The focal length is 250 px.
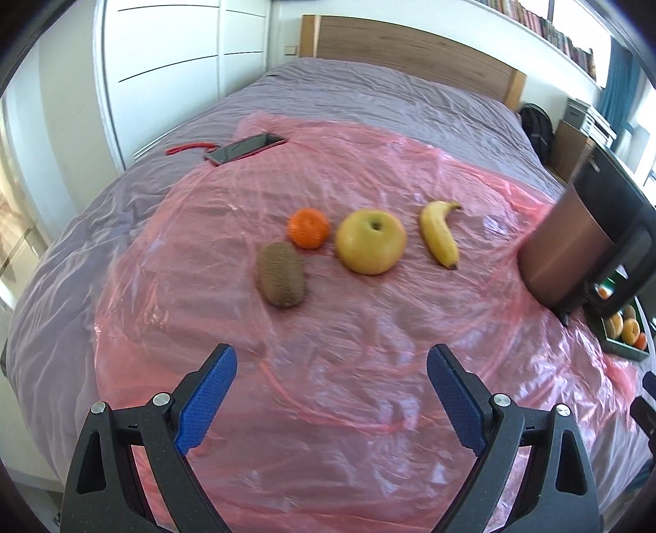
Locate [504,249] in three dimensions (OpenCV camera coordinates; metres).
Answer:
(0.254, -0.040, 0.298)

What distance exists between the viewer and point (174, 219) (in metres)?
0.27

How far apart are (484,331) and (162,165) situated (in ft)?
1.86

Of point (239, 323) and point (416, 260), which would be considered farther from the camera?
point (416, 260)

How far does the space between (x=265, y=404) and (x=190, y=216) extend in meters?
0.24

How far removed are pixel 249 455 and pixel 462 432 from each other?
0.14 m

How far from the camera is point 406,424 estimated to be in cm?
16.1

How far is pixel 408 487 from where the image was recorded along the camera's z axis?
125 millimetres

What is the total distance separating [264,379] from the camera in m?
0.18

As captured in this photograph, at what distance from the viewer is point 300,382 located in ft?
0.58

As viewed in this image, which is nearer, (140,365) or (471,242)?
(140,365)

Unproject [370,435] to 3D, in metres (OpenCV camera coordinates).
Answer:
(0.030, 0.114, 0.155)

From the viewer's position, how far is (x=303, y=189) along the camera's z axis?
318 millimetres

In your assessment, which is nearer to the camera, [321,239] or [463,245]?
[321,239]

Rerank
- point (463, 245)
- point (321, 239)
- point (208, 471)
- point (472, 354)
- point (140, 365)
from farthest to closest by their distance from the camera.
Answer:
point (463, 245) > point (321, 239) > point (472, 354) > point (140, 365) > point (208, 471)

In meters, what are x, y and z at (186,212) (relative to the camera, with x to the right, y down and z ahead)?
(-0.182, -0.084, 0.280)

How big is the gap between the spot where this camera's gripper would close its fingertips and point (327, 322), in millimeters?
92

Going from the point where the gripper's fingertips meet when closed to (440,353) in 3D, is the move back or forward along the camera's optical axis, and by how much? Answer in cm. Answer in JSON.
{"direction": "back", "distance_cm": 3.1}

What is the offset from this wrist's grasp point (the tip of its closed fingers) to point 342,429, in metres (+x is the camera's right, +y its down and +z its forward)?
(0.010, 0.074, 0.028)

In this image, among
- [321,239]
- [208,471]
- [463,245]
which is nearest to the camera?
[208,471]

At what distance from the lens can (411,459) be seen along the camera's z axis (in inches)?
5.58

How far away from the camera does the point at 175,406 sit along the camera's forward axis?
0.06m

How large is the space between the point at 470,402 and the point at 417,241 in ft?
0.80

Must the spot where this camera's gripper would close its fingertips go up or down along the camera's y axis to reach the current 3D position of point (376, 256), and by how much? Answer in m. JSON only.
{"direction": "up", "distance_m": 0.055}

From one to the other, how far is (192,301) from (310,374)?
128mm

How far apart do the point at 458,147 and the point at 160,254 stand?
706 mm

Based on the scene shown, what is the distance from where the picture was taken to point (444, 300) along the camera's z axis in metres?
0.24
